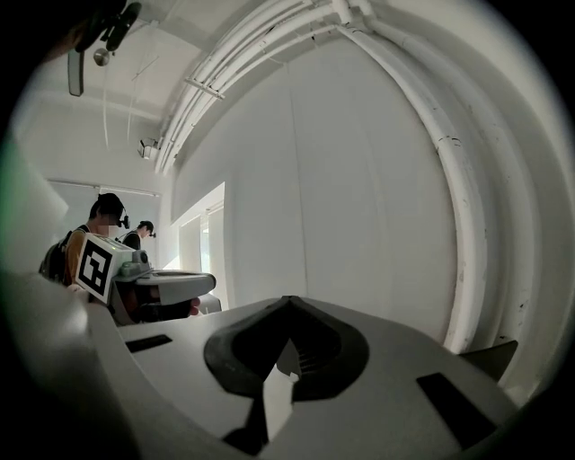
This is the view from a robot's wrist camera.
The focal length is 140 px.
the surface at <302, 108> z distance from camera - 562 mm
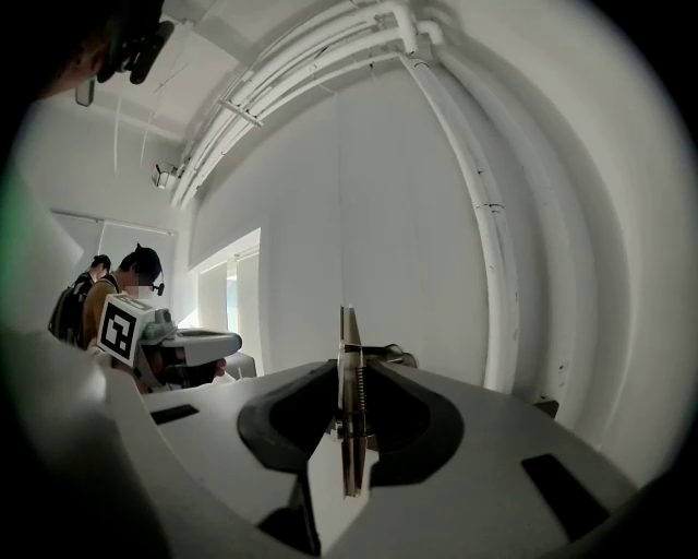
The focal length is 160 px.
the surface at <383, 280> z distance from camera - 583 mm
